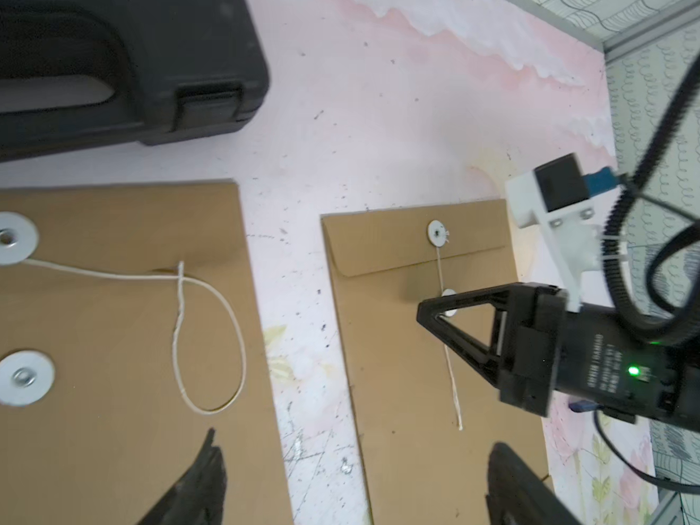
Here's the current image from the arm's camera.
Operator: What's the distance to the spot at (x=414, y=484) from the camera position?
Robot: 0.296 m.
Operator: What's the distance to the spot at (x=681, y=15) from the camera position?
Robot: 0.559 m.
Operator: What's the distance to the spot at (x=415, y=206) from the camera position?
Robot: 0.330 m.
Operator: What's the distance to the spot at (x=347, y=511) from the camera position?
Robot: 0.265 m.
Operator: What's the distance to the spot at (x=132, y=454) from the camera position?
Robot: 0.198 m.
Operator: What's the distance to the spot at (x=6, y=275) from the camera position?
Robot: 0.178 m.
